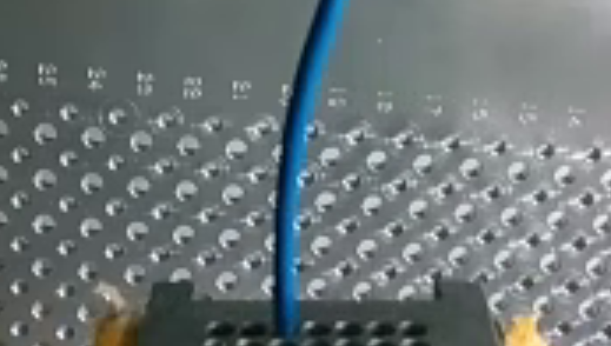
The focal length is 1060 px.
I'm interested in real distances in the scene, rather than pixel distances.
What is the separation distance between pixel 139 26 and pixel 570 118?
182mm

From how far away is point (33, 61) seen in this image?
435mm

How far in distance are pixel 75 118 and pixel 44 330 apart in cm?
9.8

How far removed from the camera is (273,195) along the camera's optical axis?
1.486 ft

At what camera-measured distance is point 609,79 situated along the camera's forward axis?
0.440m

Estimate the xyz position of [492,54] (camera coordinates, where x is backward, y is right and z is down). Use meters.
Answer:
(-0.437, 0.077, -0.048)

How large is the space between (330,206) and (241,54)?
7.5cm

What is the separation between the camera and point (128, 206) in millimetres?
453

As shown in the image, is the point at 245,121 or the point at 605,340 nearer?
the point at 245,121

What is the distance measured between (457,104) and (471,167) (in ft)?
0.097

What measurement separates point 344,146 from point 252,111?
4.1 cm

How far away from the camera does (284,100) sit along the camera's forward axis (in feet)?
1.447

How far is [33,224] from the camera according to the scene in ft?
1.491

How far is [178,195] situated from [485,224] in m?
0.132

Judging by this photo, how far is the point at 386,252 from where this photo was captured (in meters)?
0.460

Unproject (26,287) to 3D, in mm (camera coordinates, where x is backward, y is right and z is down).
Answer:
(-465, -123, 51)

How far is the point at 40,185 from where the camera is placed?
1.477ft

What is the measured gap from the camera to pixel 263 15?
43.1 centimetres

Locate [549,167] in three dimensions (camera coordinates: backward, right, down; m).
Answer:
(-0.450, 0.103, -0.002)
